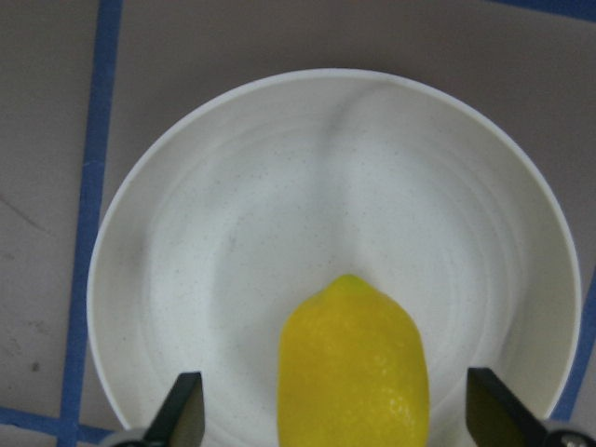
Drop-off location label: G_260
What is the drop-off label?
The drop-off label is G_260.
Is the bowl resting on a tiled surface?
Yes, the bowl is on a tiled surface.
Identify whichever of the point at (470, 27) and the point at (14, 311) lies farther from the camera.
point at (14, 311)
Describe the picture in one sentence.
A yellow, lemon-like object sits in a white bowl on grey tiles with blue lines, with dark gripper fingers at the bottom edge.
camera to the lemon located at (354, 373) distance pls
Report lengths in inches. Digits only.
6
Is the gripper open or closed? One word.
Open
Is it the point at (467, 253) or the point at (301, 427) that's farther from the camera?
point at (467, 253)
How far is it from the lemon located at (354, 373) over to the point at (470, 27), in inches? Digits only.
6
